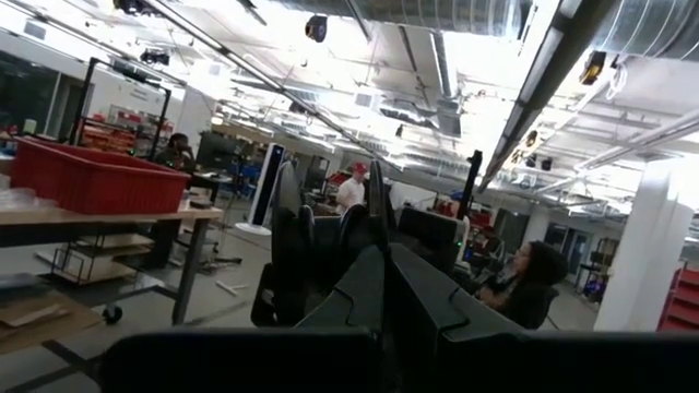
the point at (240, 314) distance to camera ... 132.2 in.
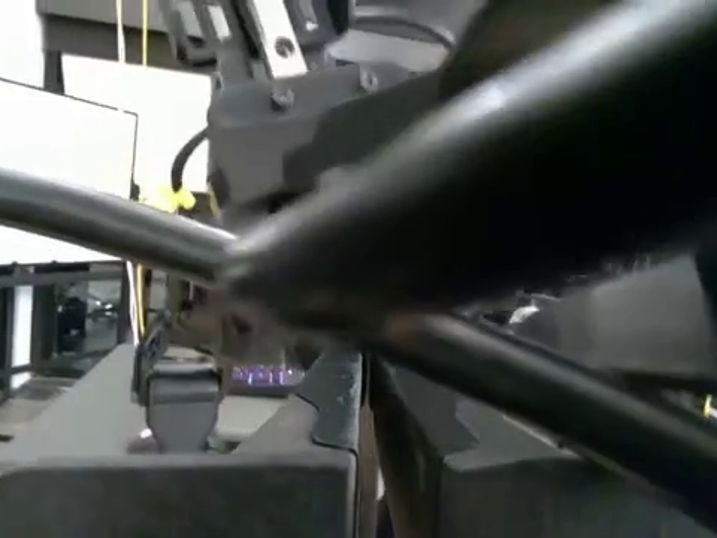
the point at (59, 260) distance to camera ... 99.8 in.
